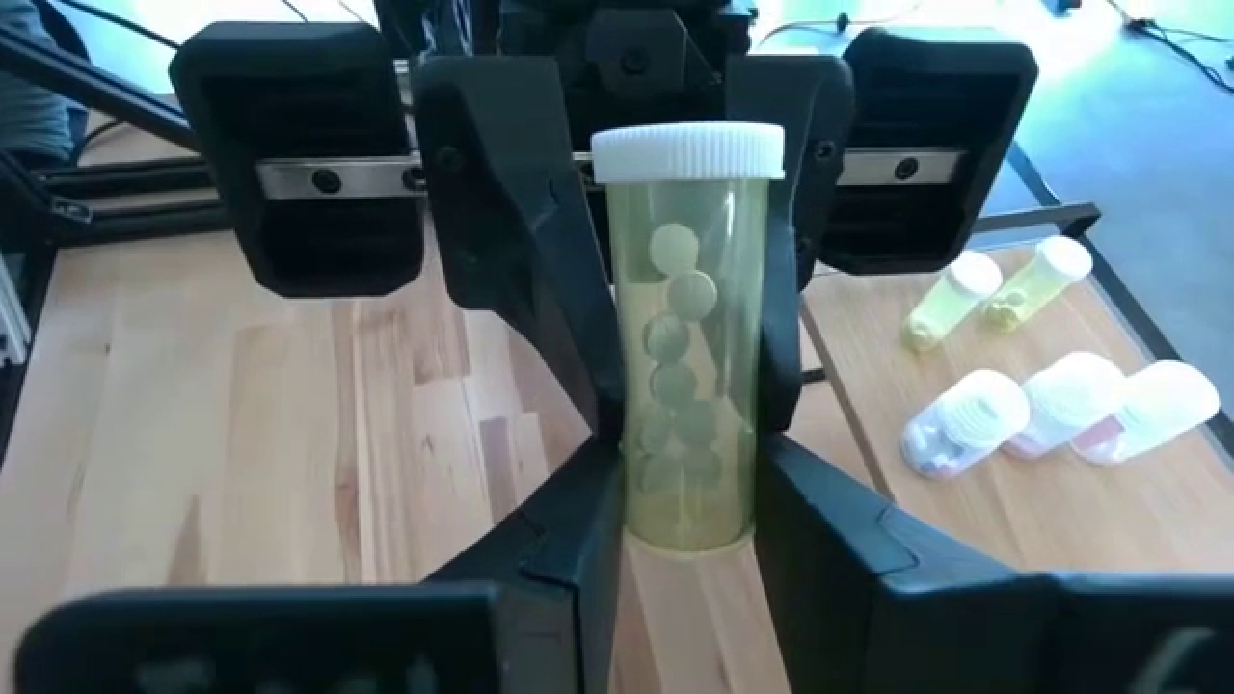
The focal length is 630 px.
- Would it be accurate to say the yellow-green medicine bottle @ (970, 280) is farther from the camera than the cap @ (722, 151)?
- yes
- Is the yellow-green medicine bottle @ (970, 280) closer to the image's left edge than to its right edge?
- no
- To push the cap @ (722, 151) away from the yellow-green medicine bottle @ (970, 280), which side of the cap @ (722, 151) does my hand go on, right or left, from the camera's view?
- right
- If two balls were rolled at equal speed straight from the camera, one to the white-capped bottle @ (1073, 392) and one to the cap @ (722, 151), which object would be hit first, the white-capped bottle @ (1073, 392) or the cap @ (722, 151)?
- the cap
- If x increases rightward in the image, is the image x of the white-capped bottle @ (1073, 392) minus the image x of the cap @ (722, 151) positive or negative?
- positive
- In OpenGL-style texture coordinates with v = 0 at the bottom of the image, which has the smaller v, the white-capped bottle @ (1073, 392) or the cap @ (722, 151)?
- the white-capped bottle
